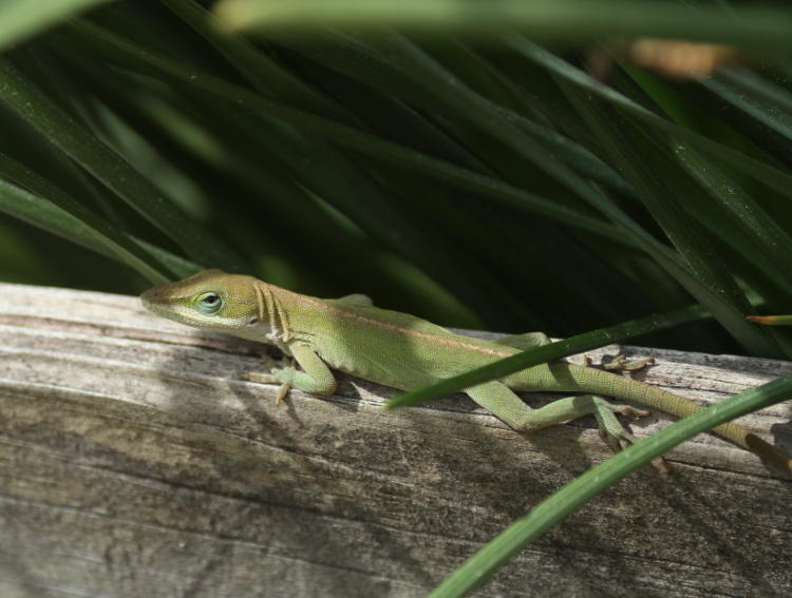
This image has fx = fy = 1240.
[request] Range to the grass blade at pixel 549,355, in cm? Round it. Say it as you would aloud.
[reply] Sixteen centimetres.
